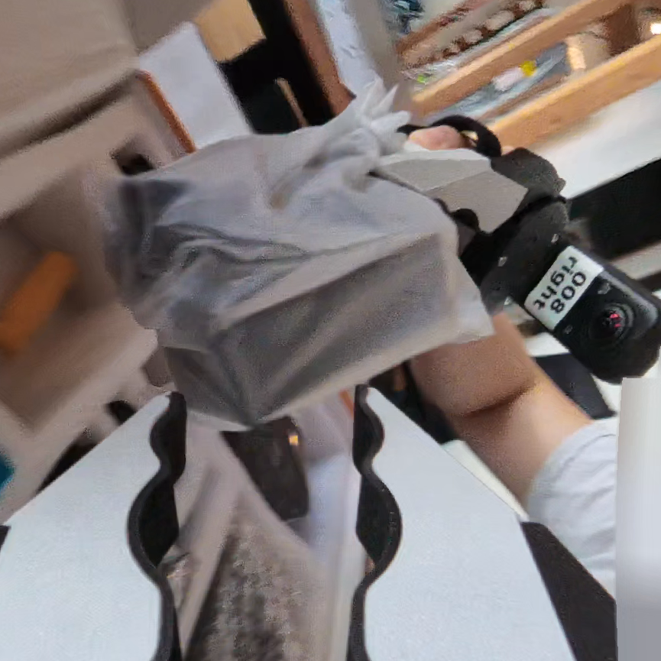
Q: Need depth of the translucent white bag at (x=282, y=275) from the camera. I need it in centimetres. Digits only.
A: 18.2
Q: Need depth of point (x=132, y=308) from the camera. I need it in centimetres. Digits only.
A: 18.8
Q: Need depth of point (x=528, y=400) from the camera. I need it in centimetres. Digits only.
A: 61.1
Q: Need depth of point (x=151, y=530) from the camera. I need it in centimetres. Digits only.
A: 9.4
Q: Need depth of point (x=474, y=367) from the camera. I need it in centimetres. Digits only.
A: 58.5
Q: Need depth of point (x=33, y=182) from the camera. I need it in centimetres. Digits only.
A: 23.1
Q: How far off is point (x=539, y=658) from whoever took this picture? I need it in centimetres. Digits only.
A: 6.9
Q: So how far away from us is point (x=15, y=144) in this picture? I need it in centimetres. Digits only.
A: 24.8
